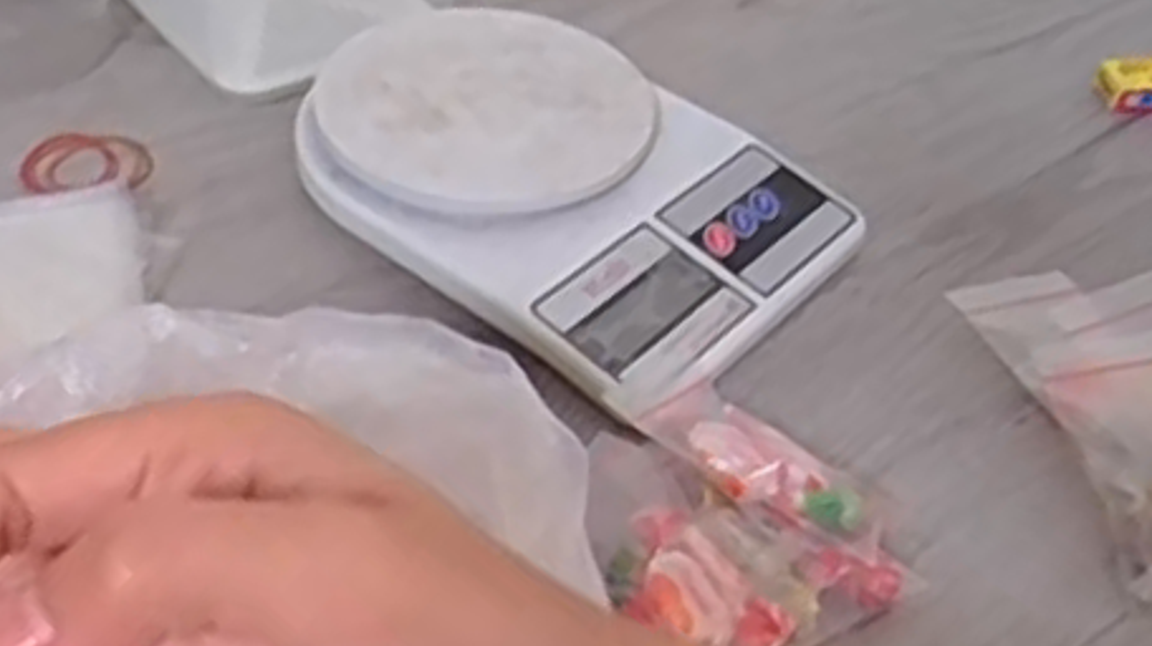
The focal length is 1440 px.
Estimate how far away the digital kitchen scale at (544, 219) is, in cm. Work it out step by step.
Edges: (347, 41), (769, 333)
Real span ≈ 20.1 cm
Span in the image = √((769 − 347)² + (333 − 41)²) = 513 px
Depth = focal length × real span / span in the image = 1440 × 20.1 / 513 = 56.4 cm
